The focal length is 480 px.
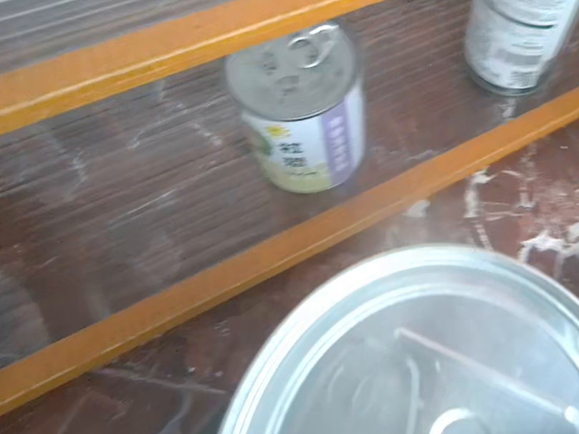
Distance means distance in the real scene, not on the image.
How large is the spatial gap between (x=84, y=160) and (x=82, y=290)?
83 mm

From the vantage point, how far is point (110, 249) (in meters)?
0.353

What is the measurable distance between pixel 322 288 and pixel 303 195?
255mm

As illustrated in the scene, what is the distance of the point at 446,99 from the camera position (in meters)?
0.352

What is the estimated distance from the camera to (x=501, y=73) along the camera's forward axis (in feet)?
1.019

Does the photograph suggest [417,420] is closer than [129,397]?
Yes

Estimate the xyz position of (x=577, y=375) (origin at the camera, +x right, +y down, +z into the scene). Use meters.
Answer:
(0.051, 0.027, 0.079)

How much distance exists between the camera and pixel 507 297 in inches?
3.33

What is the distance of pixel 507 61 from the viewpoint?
29.8cm

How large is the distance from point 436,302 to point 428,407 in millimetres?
16

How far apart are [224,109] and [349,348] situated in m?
0.308

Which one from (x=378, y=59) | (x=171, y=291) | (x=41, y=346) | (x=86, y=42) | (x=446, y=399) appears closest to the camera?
(x=446, y=399)

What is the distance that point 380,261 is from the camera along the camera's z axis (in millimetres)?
90

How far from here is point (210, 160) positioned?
365 mm

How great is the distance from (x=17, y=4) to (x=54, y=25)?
2.2 centimetres

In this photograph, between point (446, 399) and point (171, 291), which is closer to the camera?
point (446, 399)

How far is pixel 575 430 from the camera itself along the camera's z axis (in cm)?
7.7

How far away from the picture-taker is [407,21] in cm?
38.4

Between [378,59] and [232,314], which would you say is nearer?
[232,314]

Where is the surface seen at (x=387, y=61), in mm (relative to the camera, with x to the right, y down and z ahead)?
(77, -115, 372)

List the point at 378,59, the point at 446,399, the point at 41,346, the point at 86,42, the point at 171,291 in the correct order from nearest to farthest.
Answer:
the point at 446,399 → the point at 86,42 → the point at 171,291 → the point at 41,346 → the point at 378,59

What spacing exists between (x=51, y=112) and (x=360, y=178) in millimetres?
190

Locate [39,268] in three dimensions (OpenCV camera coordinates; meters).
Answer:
(-0.139, 0.025, 0.356)
